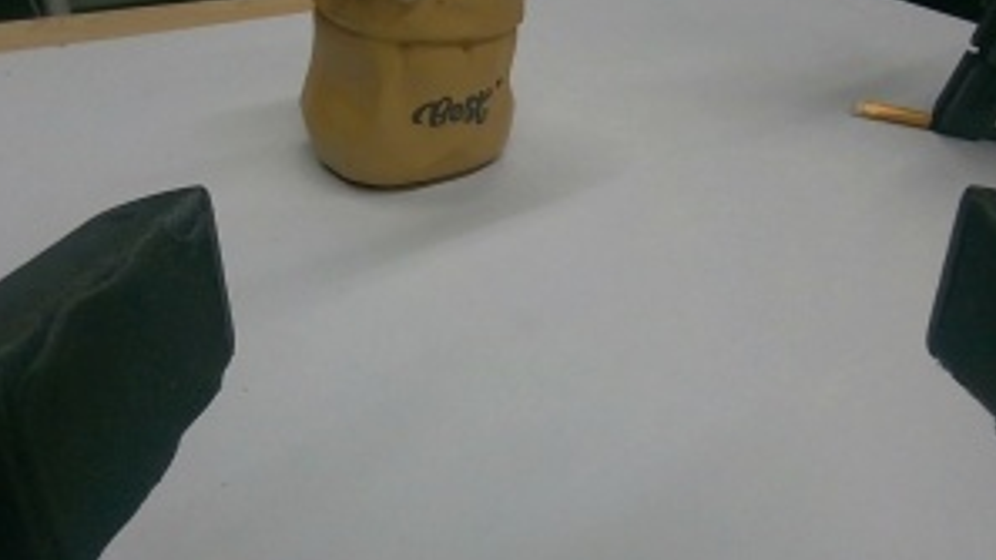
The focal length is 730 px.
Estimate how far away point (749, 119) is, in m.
0.379
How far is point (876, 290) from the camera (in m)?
0.265
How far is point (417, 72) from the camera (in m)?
0.256
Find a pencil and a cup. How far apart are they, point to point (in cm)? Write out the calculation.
Pencil: pixel (893, 112), depth ≈ 39.4 cm
Cup: pixel (410, 75), depth ≈ 25.6 cm
Gap in the image plane ≈ 24.0 cm
Depth gap = 39.4 - 25.6 = 13.8 cm
Total distance = √(gap in the image plane² + depth gap²) = √(24.0² + 13.8²) = 27.7 cm
